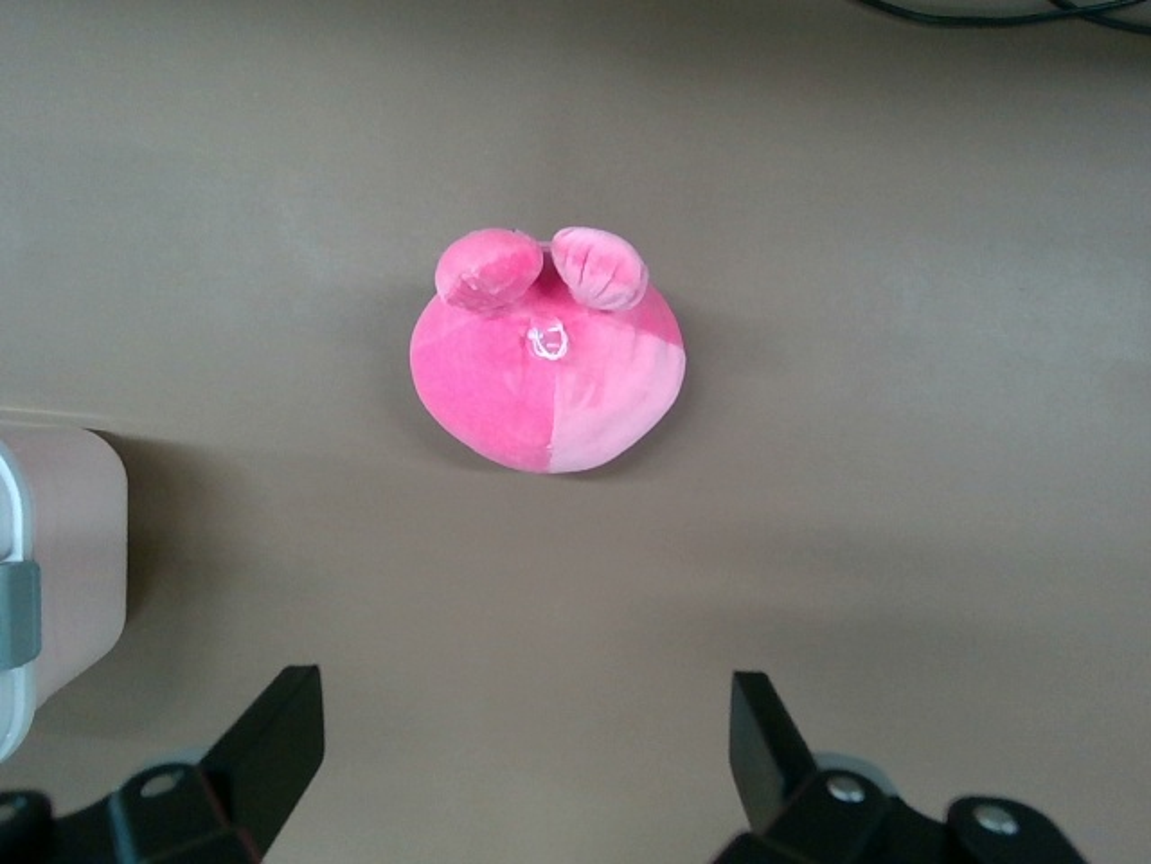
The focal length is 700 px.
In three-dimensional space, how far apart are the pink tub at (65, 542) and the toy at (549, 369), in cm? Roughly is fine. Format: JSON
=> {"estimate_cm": 36}
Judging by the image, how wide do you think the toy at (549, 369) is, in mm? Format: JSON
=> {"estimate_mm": 184}
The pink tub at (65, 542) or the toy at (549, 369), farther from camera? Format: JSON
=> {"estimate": "pink tub"}
